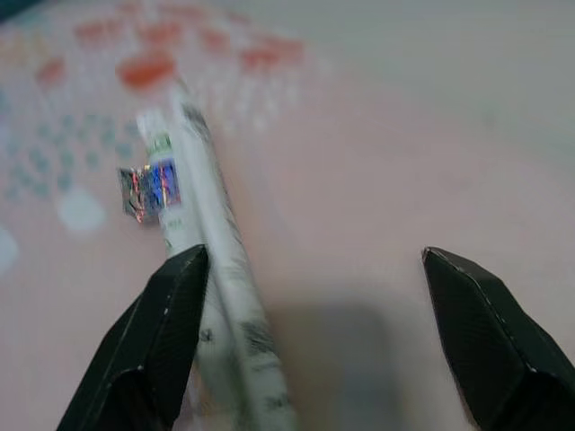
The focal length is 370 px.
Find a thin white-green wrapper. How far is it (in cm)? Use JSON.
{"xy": [260, 367], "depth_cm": 8.7}
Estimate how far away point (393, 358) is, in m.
0.097
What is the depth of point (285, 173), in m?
0.137
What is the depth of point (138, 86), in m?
0.185
